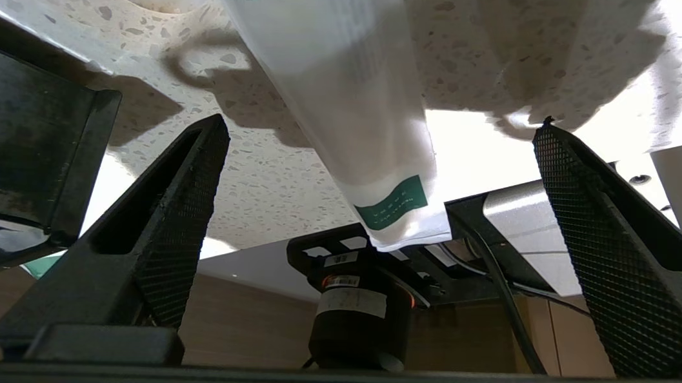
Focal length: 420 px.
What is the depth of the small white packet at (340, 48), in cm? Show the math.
Real size ≈ 3.6 cm
Edges: (276, 89), (406, 7)
Size in pixels = √((406 − 276)² + (89 − 7)²) = 154 px
Depth = focal length × real size / size in pixels = 420 × 3.6 / 154 = 9.8 cm
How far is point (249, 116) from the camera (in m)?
0.138
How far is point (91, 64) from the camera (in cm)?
11.9
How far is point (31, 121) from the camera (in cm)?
10.3
